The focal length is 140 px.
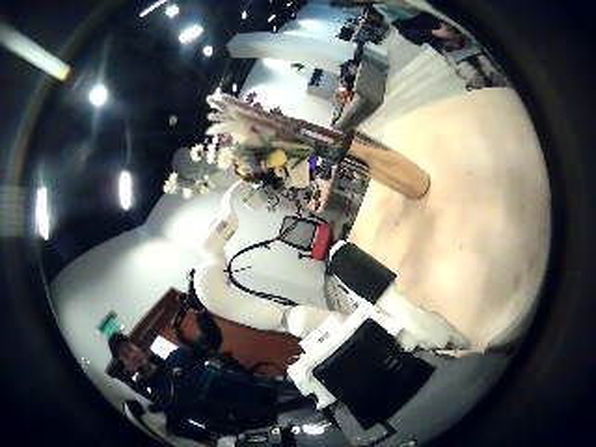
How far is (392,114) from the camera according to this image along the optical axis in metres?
1.426

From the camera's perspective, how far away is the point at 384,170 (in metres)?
0.307

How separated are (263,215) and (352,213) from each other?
1.627 metres

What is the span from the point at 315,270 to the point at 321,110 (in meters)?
3.983

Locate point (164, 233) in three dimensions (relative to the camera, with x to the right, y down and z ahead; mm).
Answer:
(-2236, 233, 1891)

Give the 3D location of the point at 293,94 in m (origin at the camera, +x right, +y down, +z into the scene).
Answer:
(-0.008, -3.458, 3.025)

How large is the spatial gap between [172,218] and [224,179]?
4.081ft

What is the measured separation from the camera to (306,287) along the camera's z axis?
2111mm

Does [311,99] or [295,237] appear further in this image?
[311,99]

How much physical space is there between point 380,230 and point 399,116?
1900mm

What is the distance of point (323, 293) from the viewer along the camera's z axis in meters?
2.112

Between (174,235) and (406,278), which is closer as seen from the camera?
(406,278)

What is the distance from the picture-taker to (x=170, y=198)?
2312 millimetres

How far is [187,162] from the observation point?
7.819ft

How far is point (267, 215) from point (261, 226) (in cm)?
28.4

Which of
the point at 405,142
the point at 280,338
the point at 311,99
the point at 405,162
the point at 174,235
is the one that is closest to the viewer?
the point at 405,162

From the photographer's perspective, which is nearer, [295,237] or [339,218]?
[295,237]

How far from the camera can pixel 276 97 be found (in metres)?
3.041

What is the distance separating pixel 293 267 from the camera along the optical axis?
2.268 meters

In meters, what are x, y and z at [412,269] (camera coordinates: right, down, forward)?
(0.334, 0.137, 0.307)

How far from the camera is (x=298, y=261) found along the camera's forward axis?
92.72 inches

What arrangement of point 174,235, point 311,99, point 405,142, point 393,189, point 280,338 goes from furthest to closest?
1. point 311,99
2. point 174,235
3. point 280,338
4. point 405,142
5. point 393,189

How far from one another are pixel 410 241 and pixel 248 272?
82.40 inches
